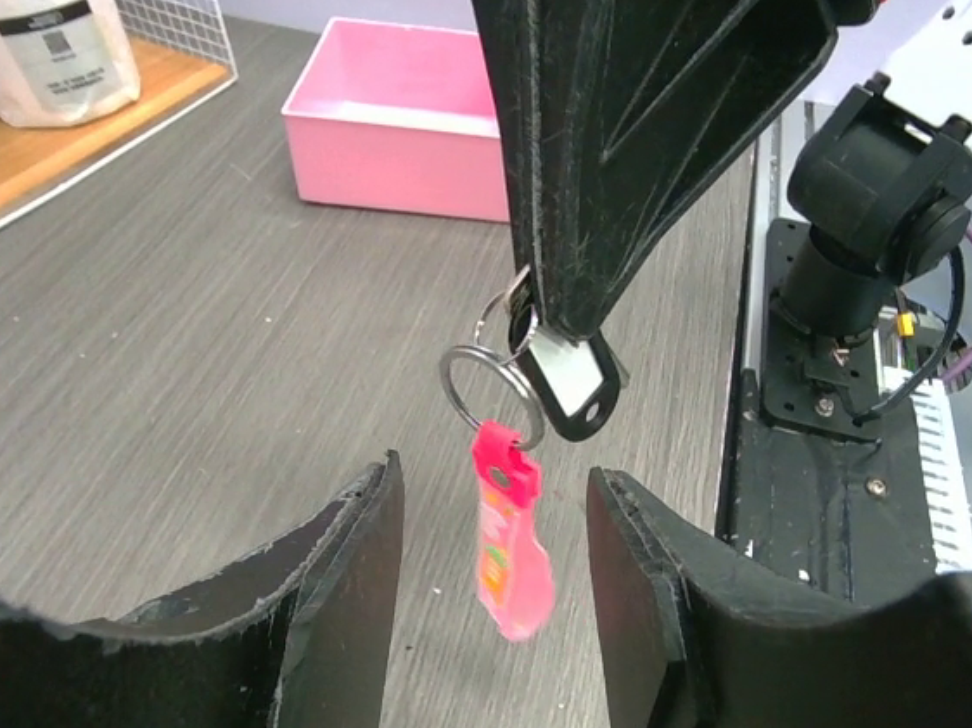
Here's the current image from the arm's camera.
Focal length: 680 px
- How far do I need to slide sideways to line up with the smooth pink tray at (365, 139)?
- 3.7 in to the left.
- How far in front of the tool tip does the tag at (516, 588) sit along the approach axis, ignoring sideways offset?
- 0.3 in.
- What forward distance along the tool axis separates the fingertips from the smooth pink tray at (365, 139)?
- 13.5 in.
